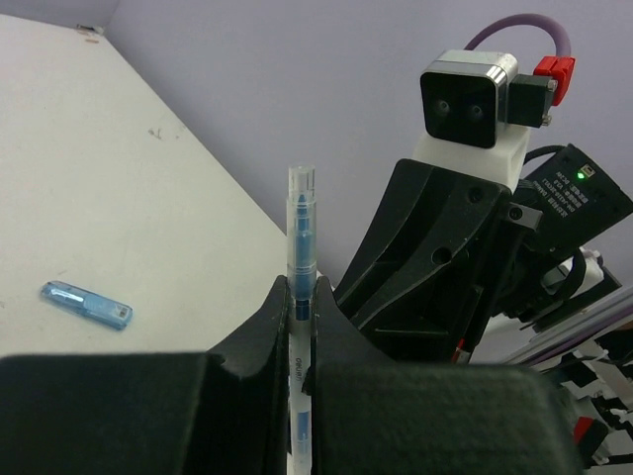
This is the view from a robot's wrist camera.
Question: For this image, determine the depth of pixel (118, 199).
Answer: Approximately 512 millimeters

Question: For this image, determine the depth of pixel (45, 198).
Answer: Approximately 437 millimeters

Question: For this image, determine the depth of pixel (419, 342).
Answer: Approximately 186 millimeters

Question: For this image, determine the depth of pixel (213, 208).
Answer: Approximately 646 millimeters

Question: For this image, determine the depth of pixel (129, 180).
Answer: Approximately 547 millimeters

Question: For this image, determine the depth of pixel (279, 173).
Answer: Approximately 764 millimeters

